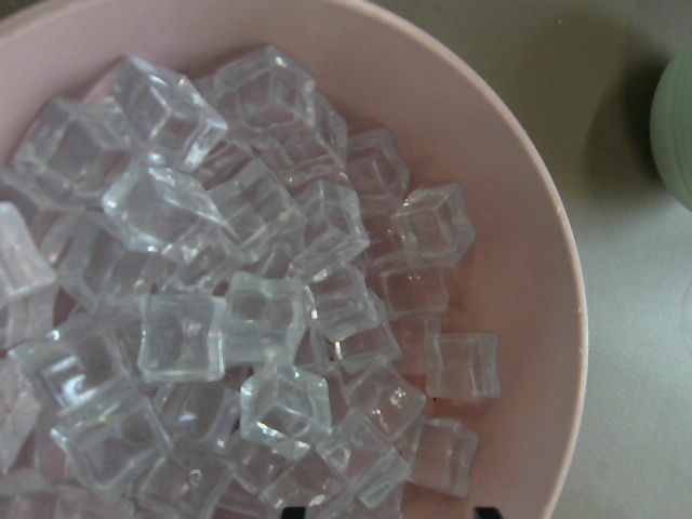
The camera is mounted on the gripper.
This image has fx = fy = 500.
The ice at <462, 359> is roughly 3 cm across.
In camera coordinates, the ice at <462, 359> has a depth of 19 cm.
